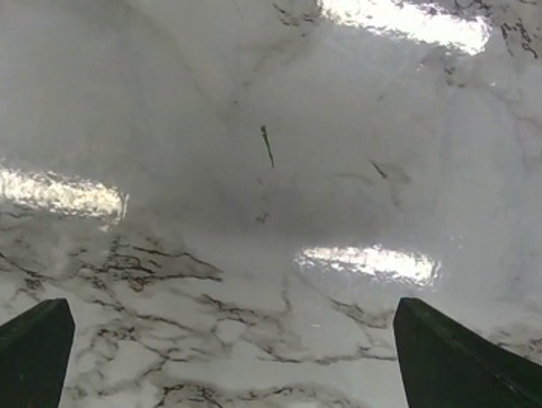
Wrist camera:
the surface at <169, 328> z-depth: 21.1 cm
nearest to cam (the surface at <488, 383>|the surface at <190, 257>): the surface at <488, 383>
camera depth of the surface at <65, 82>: 18.8 cm
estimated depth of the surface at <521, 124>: 19.2 cm
